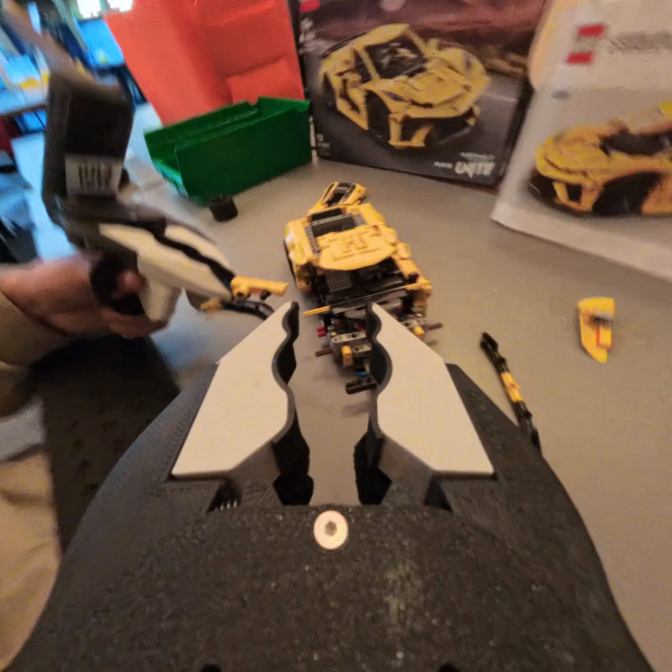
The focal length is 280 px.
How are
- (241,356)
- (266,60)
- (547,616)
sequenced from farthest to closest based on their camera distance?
(266,60)
(241,356)
(547,616)

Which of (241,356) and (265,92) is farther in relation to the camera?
(265,92)

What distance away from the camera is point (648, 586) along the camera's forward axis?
148mm

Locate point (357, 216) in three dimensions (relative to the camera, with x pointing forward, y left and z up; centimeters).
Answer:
(34.0, -2.5, 14.4)

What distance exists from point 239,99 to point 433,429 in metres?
0.857

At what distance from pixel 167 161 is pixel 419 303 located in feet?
2.154

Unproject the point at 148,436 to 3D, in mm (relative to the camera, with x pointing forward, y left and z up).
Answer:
(70, 47, -25)

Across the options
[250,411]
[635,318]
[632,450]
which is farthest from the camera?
[635,318]

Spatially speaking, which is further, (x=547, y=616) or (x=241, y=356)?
(x=241, y=356)

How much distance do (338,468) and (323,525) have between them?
0.163 metres

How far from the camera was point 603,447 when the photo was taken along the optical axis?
19.2 centimetres

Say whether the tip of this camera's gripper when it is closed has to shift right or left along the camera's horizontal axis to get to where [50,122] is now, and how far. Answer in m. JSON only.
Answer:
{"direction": "left", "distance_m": 0.194}

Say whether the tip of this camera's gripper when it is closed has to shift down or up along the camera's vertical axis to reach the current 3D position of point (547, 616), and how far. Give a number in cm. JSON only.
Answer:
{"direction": "down", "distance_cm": 5.5}

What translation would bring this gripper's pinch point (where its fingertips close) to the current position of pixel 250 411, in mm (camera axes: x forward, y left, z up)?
(-76, 22, -36)

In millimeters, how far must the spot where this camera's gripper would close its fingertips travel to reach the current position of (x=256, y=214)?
412

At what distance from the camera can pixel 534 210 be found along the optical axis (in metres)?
0.338

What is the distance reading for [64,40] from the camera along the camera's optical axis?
367.6 cm

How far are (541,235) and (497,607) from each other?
1.346 feet

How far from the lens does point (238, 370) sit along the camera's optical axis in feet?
0.299

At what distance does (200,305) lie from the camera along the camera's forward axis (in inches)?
9.77

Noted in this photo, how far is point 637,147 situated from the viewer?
261mm

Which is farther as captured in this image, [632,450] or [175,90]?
[175,90]

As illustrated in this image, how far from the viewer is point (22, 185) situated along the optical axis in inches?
30.40

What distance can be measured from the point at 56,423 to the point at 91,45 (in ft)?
20.475

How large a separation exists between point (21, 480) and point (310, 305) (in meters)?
0.287

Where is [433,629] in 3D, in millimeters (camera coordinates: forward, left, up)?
(39, -14, -41)

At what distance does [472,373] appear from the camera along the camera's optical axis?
0.240m
